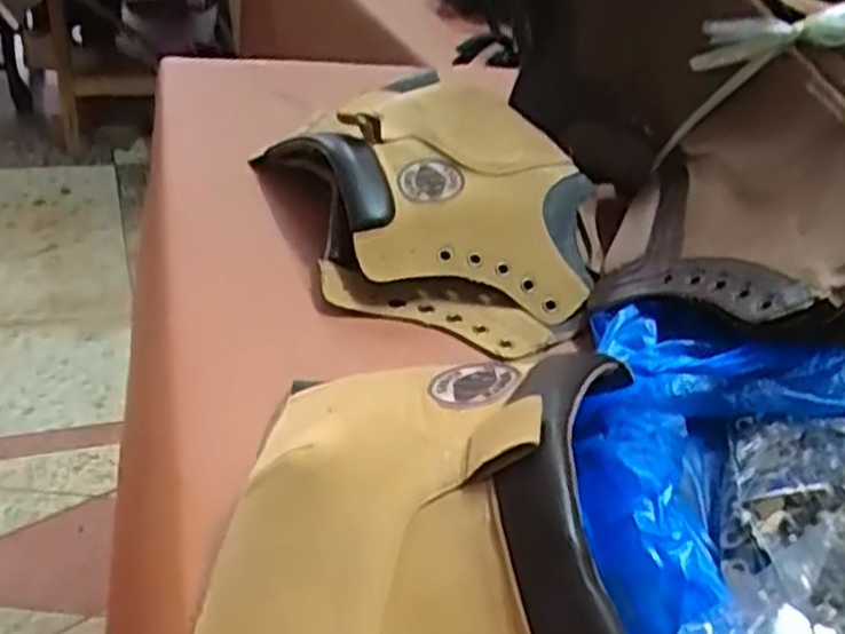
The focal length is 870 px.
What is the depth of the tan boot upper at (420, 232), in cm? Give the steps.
Edge pixels: (249, 163), (573, 163)
Physical span: about 20.4 cm
Span in the image = 573 - 249 = 324 px
Depth = focal length * physical span / span in the image = 870 * 20.4 / 324 = 54.8 cm
